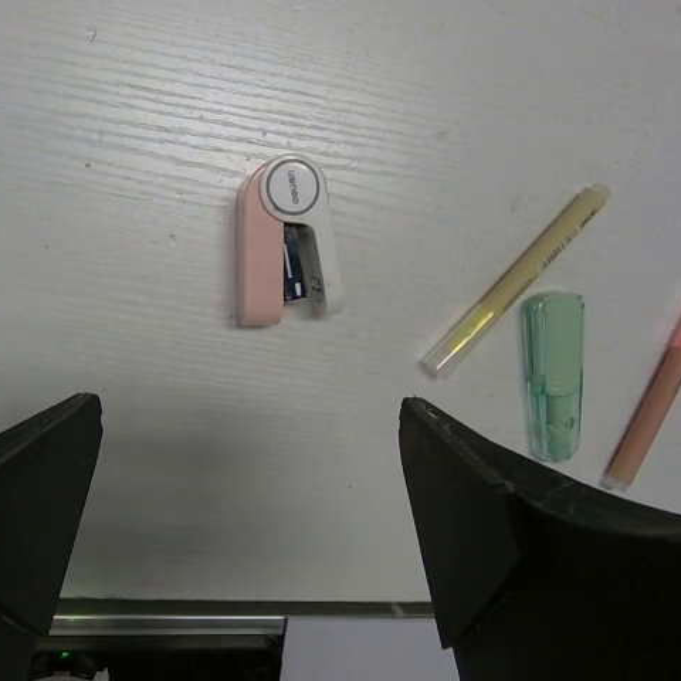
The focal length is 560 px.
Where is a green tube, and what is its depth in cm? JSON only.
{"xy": [552, 375], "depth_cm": 26.5}
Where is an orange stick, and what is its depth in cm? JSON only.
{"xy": [664, 383], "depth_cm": 28.4}
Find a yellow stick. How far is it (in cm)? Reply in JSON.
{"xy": [515, 280], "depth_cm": 25.7}
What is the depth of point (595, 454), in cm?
29.0
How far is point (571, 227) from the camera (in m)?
0.26
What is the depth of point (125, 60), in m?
0.22
